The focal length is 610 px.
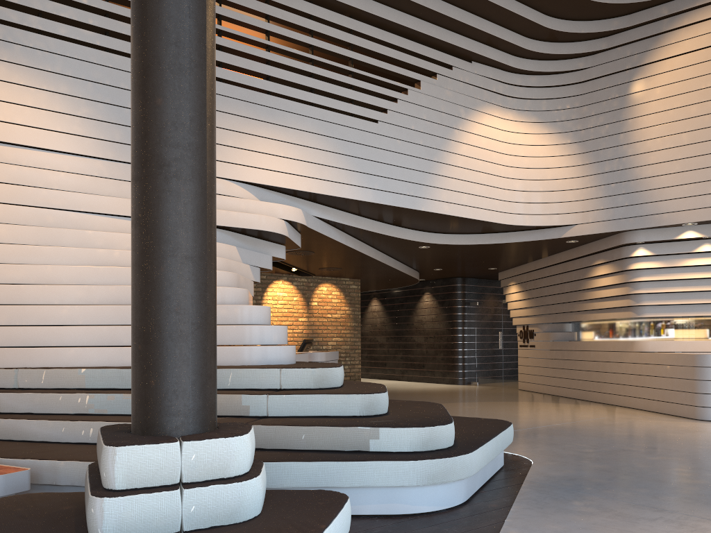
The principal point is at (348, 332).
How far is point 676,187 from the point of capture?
334 inches

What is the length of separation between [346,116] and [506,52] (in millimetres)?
3214

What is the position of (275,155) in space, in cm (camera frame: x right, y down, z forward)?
(-83, -203, 700)

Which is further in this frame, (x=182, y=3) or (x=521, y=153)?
(x=521, y=153)

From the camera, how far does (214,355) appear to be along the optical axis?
2770 millimetres

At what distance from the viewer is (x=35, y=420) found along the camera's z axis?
4531 mm

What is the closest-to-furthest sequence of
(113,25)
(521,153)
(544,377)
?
(113,25), (521,153), (544,377)

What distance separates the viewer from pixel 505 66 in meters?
9.22

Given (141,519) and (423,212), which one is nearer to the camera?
(141,519)

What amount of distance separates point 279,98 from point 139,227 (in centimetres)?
492

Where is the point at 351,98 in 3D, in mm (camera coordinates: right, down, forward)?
(41, -2933, 7652)

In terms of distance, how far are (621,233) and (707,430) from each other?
3.22 metres

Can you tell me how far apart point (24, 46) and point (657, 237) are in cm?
818

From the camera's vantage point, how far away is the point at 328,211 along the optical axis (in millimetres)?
8012

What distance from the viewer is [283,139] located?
706 cm

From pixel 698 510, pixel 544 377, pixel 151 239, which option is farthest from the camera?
pixel 544 377

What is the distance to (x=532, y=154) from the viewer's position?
951 centimetres

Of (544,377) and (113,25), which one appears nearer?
(113,25)

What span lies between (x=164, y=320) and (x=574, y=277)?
31.7ft

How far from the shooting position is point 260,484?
2649 mm

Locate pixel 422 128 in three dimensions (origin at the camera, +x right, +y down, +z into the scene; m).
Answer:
(1.01, -2.80, 8.36)

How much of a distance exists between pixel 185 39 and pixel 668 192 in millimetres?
7884

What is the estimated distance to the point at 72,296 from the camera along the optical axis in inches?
209
